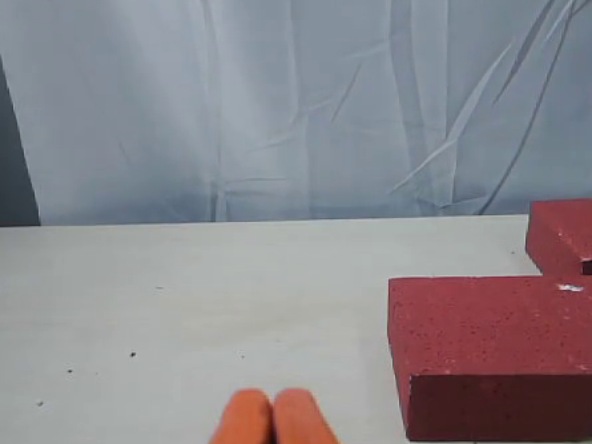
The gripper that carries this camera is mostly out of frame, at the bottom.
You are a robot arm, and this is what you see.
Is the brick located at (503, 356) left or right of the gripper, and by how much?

Right by 13.8 centimetres.

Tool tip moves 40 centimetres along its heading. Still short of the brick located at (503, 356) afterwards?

No.

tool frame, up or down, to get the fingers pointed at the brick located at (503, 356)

Down.

